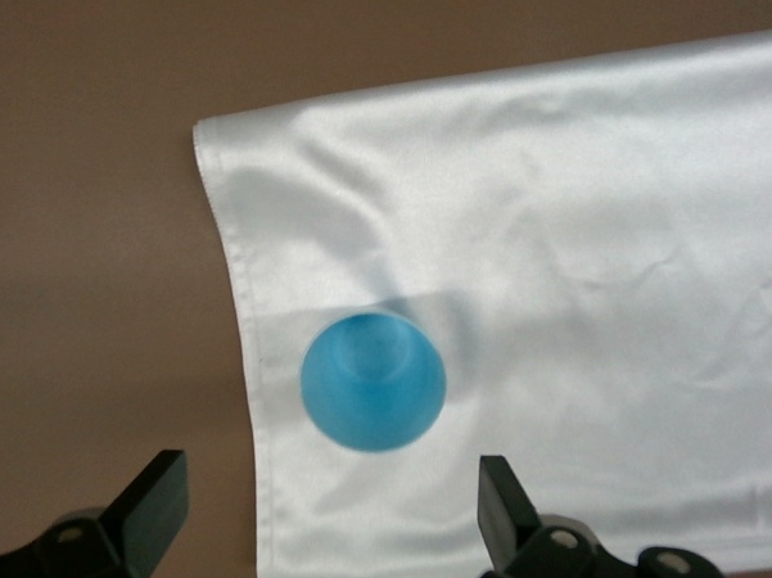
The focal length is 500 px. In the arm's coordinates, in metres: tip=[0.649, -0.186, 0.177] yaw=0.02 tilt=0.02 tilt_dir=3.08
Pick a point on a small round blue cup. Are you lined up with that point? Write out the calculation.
Small round blue cup: at (374, 380)
Going straight down, the gripper lands at: (356, 359)
Error right in the picture ≈ 0.013 m
Error up in the picture ≈ -0.014 m
Picture right, in the arm's axes = (cos(yaw), sin(yaw)) = (cos(0.02), sin(0.02)) = (1.000, 0.020)
Picture up, in the arm's axes = (-sin(yaw), cos(yaw)) = (-0.020, 1.000)
Move = error right * picture right + error up * picture up = 0.013 * (1.000, 0.020) + (-0.014) * (-0.020, 1.000) = (0.013, -0.014) m
New position = tip + move = (0.649, -0.186) + (0.013, -0.014) = (0.662, -0.200) m
Length of the move = sqrt(0.013^2 + (-0.014)^2) = 0.019 m
Lined up (within 0.02 m)? 0.019 < 0.02, so yes
